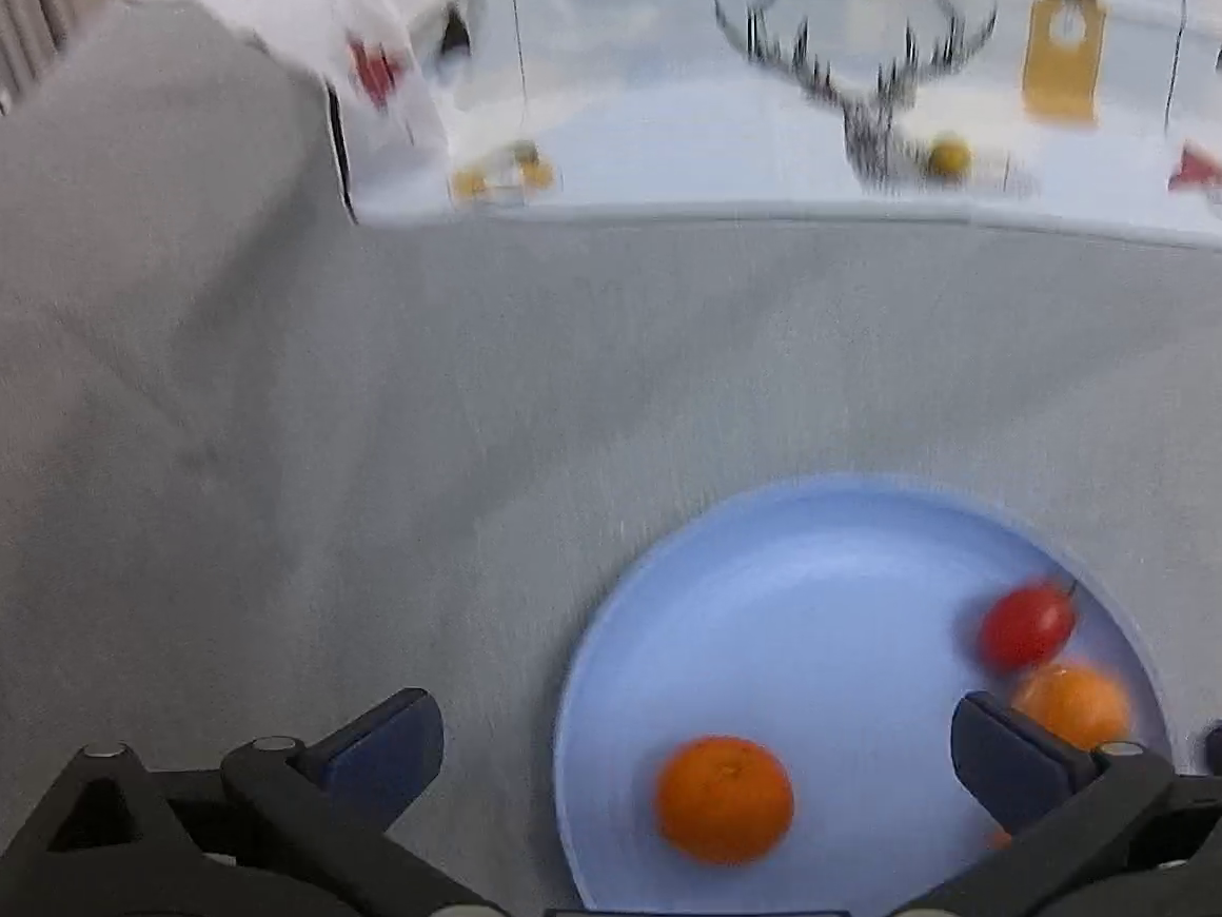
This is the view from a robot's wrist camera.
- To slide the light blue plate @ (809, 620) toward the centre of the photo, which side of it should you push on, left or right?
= right
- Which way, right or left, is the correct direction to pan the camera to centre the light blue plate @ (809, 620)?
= right
